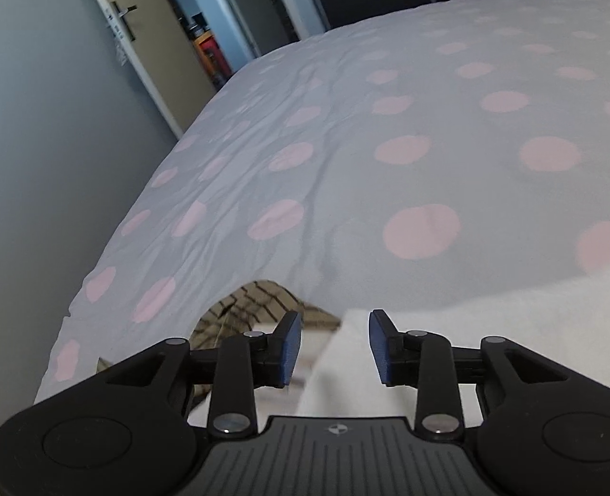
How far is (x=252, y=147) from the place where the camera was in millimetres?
612

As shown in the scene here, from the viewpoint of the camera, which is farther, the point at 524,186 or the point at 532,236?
the point at 524,186

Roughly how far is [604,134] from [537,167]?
119 millimetres

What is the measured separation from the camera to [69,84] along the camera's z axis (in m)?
1.193

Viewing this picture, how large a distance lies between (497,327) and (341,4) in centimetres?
216.6

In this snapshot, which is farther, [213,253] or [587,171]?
[213,253]

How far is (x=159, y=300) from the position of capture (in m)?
0.408

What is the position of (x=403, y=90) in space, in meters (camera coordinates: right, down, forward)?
(0.161, -0.264, 0.543)

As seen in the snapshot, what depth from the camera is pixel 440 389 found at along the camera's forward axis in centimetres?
7.1

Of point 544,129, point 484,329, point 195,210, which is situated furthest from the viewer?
point 195,210

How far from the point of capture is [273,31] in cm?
323.8

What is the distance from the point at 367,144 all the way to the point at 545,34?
0.545m

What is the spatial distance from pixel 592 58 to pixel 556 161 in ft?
1.192

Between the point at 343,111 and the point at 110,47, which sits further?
the point at 110,47

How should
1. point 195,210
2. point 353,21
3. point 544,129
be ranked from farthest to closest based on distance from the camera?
point 353,21, point 195,210, point 544,129

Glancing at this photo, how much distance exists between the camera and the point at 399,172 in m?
0.391

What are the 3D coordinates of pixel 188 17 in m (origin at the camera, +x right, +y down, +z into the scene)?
(-1.337, -2.459, 3.156)

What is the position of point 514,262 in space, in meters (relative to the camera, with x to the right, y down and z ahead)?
(0.167, 0.013, 0.252)

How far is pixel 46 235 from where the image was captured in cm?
108.9

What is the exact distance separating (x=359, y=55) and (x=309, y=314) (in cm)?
74.7

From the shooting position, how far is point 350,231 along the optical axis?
356 mm

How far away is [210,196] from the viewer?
1.776 ft

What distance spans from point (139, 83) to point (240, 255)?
1.645 m
